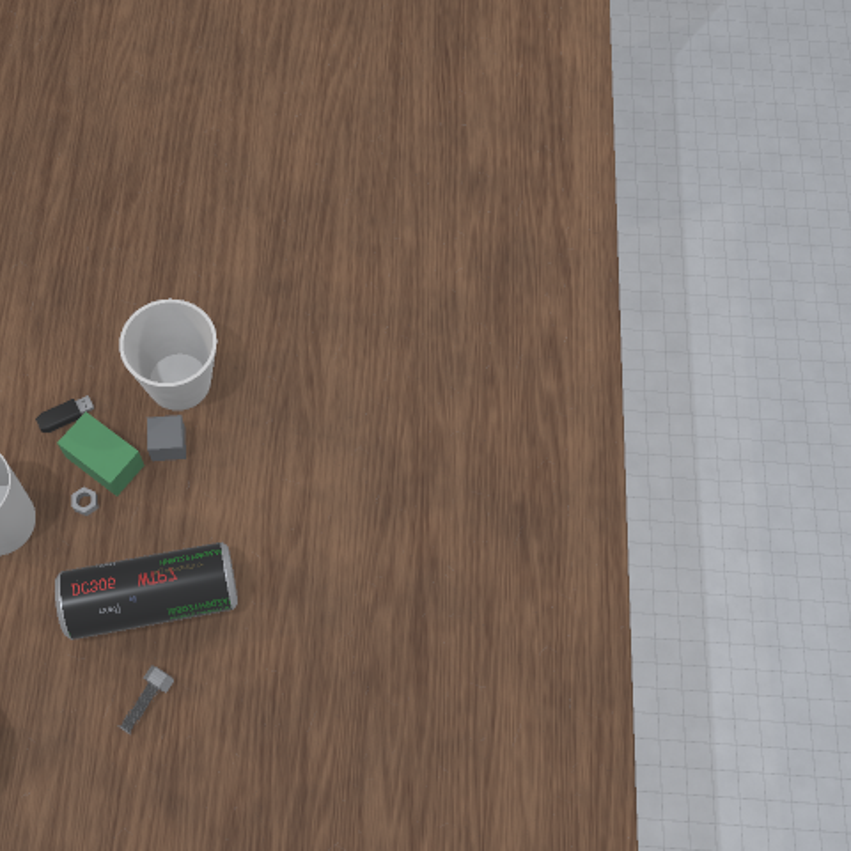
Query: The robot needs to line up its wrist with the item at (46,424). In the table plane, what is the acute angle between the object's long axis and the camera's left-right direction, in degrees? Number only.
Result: 29
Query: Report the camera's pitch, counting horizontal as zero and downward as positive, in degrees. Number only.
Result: 68
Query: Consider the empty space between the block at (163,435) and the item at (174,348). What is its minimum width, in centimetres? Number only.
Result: 1
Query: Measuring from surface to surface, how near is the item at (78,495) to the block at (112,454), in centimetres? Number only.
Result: 1
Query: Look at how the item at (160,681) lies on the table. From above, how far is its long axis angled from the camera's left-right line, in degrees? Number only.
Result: 60
